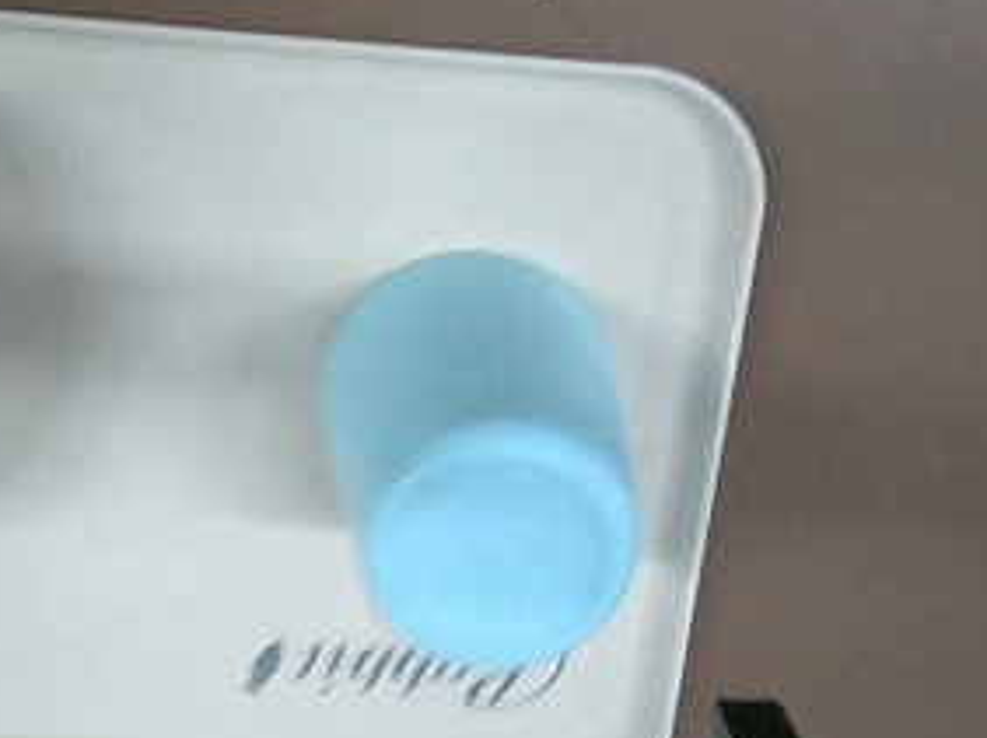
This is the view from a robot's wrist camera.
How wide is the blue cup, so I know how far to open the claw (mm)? 60 mm
